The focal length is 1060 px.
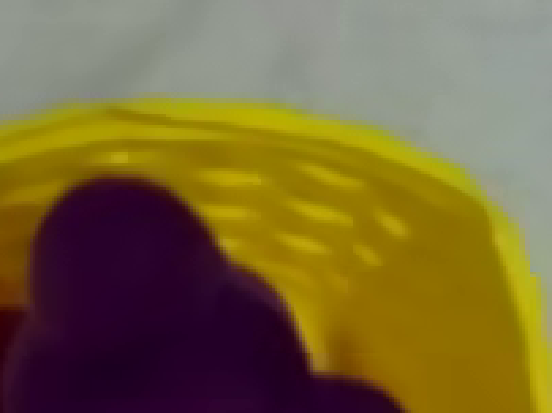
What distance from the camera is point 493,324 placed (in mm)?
264

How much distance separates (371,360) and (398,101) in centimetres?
10.6

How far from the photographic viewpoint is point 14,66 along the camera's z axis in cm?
38.7

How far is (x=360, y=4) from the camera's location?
0.395 m

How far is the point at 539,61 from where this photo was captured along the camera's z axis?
0.394m

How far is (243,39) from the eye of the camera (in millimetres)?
389

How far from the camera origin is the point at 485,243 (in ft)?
0.865

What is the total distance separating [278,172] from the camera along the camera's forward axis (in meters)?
0.287

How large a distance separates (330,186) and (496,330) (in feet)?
0.197

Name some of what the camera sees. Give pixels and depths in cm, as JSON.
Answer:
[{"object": "yellow basket", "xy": [436, 302], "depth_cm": 28.6}]

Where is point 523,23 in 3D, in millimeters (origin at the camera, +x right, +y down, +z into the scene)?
(96, -72, 398)

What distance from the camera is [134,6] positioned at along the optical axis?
394mm

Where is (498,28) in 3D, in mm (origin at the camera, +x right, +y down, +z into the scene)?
(86, -69, 396)

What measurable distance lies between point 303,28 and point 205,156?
0.415ft
